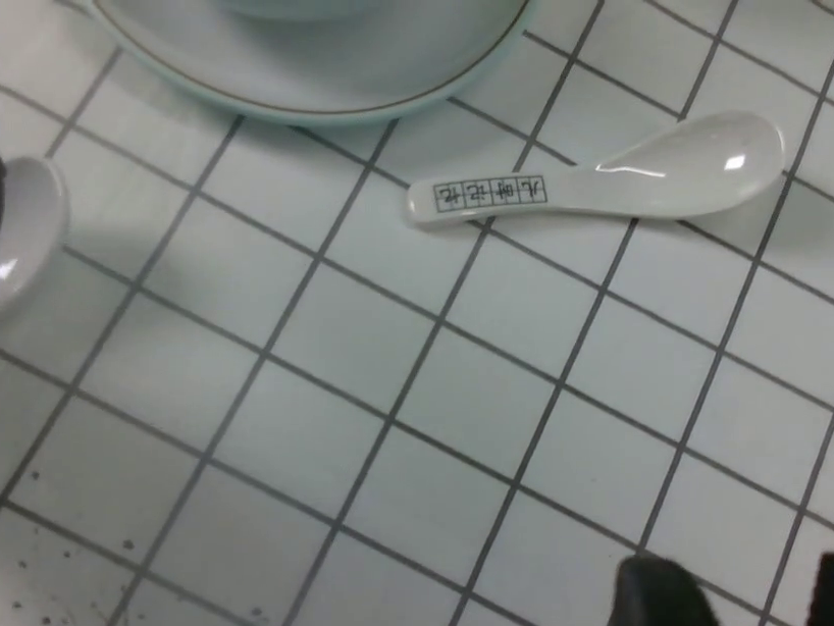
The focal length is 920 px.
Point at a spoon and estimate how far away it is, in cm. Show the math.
Pixel: (707, 164)
Endpoints: (457, 222), (783, 147)
Size in pixels = √((783 - 457)² + (222 - 147)²) = 335 px
Physical size ≈ 11.8 cm
Depth = focal length × physical size / size in pixels = 920 × 11.8 / 335 = 32.4 cm
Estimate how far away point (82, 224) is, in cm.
31.2
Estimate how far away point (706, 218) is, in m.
0.352
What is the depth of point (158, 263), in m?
0.313
